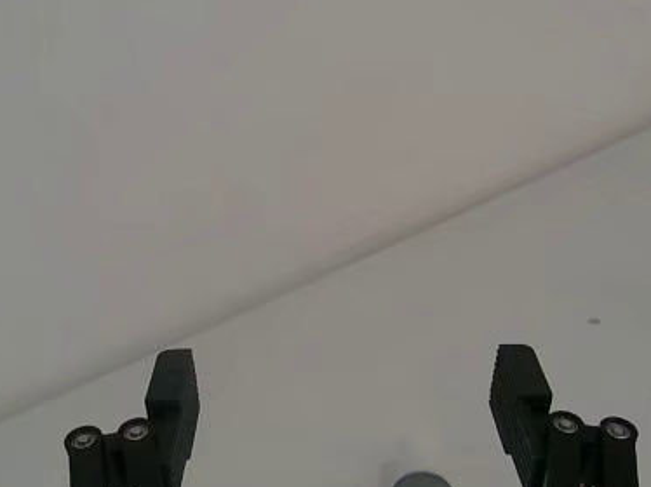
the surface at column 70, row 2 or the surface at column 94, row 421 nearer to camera The surface at column 70, row 2.
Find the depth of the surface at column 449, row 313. Roughly 414 mm.
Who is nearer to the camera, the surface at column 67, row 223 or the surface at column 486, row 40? The surface at column 67, row 223.
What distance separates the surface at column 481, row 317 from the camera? Roughly 403 mm.
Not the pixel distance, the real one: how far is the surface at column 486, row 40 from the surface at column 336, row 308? Roughly 211 mm.
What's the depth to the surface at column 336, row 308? Roughly 450 mm.
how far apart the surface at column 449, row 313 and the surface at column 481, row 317 Roughly 20 mm.
